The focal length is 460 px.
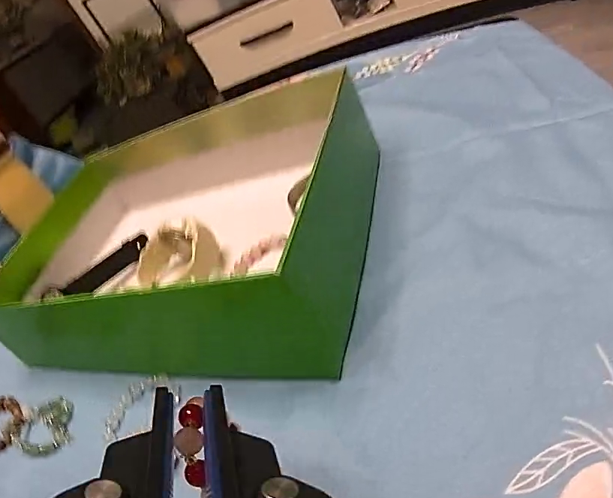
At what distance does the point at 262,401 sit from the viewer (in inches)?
8.75

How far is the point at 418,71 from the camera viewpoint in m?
0.440

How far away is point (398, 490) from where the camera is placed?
0.536 feet

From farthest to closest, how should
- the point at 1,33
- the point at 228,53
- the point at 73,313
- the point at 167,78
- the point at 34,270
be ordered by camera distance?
1. the point at 1,33
2. the point at 167,78
3. the point at 228,53
4. the point at 34,270
5. the point at 73,313

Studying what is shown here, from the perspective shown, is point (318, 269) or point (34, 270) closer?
point (318, 269)

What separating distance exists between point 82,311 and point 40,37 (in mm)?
3906

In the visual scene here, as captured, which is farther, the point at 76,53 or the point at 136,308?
the point at 76,53

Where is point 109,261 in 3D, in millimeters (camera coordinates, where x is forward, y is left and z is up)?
(353, 160, -9)

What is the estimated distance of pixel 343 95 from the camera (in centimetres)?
28.6

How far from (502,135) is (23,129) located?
2911 millimetres

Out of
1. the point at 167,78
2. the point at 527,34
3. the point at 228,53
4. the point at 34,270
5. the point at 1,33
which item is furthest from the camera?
the point at 1,33

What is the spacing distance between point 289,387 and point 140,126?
181.8cm

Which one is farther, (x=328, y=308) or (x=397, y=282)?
(x=397, y=282)

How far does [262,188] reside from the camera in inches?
14.78

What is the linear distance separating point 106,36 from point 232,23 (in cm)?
74.9

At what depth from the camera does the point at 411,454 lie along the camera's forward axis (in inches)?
6.84

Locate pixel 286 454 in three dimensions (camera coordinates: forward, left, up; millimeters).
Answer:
(194, 6, -92)

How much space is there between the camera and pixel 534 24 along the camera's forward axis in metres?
1.498

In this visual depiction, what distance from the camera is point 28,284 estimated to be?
336 mm

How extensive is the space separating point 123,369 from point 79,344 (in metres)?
0.033

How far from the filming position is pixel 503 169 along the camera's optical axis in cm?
28.3

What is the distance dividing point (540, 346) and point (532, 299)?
0.090 ft

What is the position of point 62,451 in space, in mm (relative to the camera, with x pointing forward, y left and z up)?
(239, 147, -127)
